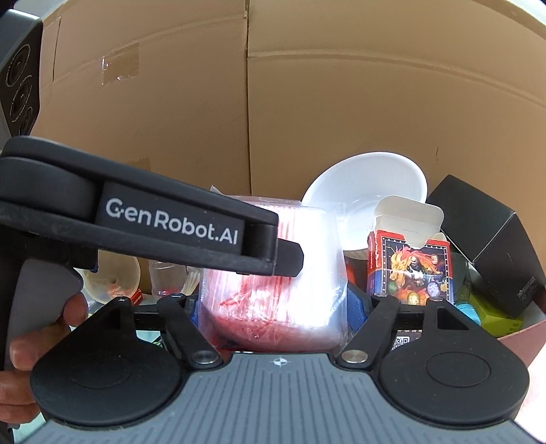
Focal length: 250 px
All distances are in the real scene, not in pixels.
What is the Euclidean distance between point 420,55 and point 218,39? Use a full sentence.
The Euclidean distance from point 420,55 to point 218,39 measures 22.8 centimetres.
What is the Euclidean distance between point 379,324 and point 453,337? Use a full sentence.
The Euclidean distance from point 379,324 to point 453,337 measures 2.5 centimetres.
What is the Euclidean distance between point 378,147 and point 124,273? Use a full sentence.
The Euclidean distance from point 378,147 to point 124,273 measures 37.4 centimetres.
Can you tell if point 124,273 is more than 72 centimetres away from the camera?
No.
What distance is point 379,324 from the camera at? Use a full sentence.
The camera sees point 379,324 at a depth of 7.3 centimetres.
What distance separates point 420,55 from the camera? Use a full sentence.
The camera's distance to point 420,55 comes out to 20.6 centimetres.
